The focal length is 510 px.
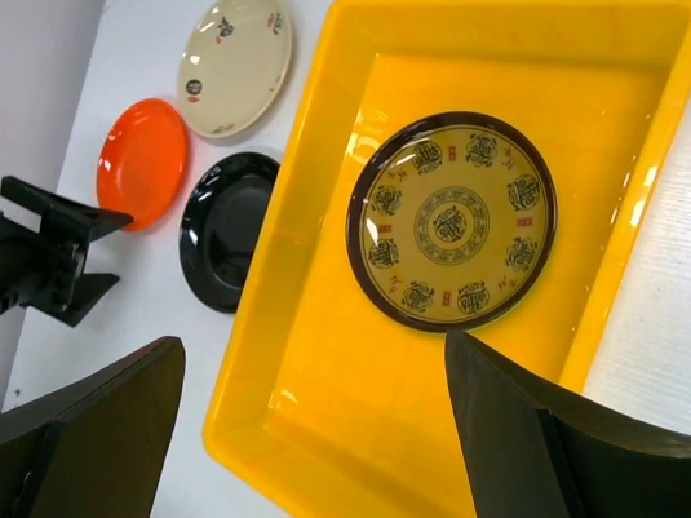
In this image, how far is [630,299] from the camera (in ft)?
1.02

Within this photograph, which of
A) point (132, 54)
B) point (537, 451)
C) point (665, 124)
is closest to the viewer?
point (537, 451)

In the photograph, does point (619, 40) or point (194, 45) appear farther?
point (194, 45)

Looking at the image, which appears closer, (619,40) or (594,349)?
(594,349)

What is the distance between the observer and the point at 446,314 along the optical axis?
1.137ft

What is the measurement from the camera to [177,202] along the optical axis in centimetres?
53.8

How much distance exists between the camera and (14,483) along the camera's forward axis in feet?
0.23

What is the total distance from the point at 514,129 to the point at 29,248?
1.403ft

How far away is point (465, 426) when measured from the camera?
12.8cm

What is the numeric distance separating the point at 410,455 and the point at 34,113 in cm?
65.2

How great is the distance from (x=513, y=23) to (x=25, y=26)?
62.4 centimetres

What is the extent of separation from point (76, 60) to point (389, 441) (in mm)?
665

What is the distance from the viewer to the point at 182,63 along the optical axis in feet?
1.79

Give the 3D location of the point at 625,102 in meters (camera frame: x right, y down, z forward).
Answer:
(0.175, -0.097, 0.324)

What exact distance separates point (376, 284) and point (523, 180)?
0.12 m

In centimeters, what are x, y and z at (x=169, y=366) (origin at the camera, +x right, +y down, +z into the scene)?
(-4.7, 2.8, 13.3)

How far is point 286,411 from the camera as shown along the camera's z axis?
0.43 meters

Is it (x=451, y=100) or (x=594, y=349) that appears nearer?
(x=594, y=349)

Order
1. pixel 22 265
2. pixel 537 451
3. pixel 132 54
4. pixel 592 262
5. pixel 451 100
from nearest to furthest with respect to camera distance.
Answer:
pixel 537 451 → pixel 592 262 → pixel 451 100 → pixel 22 265 → pixel 132 54

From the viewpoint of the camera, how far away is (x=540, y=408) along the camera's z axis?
0.285 ft

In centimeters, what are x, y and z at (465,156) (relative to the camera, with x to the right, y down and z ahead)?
(8.2, -7.0, 35.4)

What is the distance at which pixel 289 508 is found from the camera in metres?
0.35

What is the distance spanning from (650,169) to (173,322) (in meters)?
0.43
